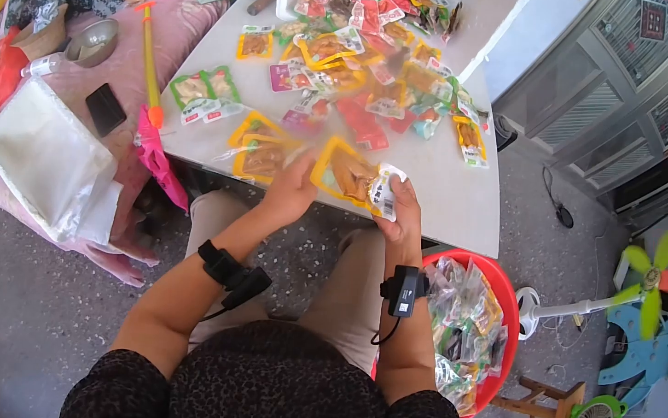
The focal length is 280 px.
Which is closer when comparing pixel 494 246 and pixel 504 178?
pixel 494 246

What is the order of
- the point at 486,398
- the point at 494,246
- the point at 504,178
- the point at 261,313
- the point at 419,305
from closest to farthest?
the point at 419,305
the point at 261,313
the point at 494,246
the point at 486,398
the point at 504,178

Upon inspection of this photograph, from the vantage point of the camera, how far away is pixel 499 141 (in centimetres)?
112.9

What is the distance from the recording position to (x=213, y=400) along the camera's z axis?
186 mm

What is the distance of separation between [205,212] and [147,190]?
13.58 inches

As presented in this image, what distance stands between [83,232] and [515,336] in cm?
138.1

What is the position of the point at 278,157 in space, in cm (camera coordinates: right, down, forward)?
(-9.5, -8.9, 47.1)

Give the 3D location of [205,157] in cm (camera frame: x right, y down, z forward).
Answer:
(-22.4, -9.0, 45.2)

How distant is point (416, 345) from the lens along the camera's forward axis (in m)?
0.354

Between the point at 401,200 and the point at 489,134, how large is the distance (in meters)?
0.456

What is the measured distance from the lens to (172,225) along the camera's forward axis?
0.826 meters

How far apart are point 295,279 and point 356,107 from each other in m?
0.577

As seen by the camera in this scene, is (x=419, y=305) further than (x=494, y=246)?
No

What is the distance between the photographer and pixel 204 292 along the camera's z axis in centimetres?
30.4

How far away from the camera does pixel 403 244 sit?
1.330 ft

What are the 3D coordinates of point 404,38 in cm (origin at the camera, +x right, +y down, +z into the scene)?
(20.2, -45.0, 64.1)

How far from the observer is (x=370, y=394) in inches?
9.43

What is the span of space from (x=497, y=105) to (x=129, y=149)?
1374mm

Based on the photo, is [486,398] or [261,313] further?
[486,398]

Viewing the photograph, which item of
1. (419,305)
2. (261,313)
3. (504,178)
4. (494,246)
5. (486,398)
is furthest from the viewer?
(504,178)

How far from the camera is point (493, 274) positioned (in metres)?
0.896

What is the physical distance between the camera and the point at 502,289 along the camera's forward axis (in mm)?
894

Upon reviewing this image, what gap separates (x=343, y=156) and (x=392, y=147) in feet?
0.607
